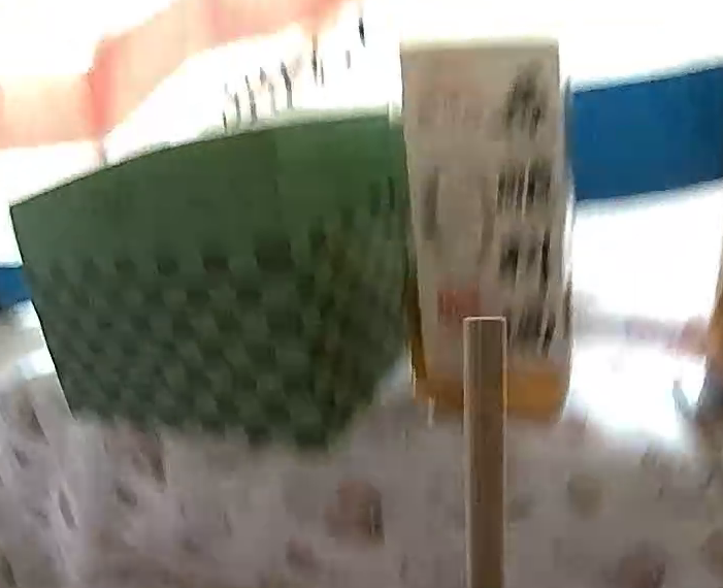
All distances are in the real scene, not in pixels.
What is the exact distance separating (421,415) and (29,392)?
274mm

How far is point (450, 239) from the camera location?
9.10 inches

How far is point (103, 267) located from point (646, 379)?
0.803 ft

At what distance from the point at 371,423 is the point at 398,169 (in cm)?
10.8

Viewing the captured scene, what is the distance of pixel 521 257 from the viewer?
0.227 m

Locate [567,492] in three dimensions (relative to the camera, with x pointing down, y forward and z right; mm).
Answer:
(77, 230, 81)

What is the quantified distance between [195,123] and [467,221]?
210mm

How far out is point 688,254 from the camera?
0.834 feet

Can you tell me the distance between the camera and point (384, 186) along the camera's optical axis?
260 millimetres

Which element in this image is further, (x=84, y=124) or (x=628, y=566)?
(x=84, y=124)

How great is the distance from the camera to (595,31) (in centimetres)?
23.0

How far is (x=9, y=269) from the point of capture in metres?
0.383

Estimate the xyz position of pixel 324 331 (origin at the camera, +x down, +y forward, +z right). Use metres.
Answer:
(0.013, 0.230, -0.013)

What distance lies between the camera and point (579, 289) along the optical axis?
1.048 ft

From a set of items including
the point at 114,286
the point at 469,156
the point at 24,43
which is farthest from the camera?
the point at 24,43

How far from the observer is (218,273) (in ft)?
0.777

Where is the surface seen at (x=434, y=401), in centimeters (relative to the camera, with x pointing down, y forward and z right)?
(4.5, 26.3, 3.1)

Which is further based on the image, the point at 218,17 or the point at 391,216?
the point at 218,17

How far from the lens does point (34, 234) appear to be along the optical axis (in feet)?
0.910

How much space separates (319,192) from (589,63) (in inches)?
4.77

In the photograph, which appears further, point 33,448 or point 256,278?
point 33,448

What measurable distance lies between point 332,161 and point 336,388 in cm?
8.5

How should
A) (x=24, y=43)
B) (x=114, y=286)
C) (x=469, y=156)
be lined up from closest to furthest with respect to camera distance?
(x=469, y=156) → (x=114, y=286) → (x=24, y=43)
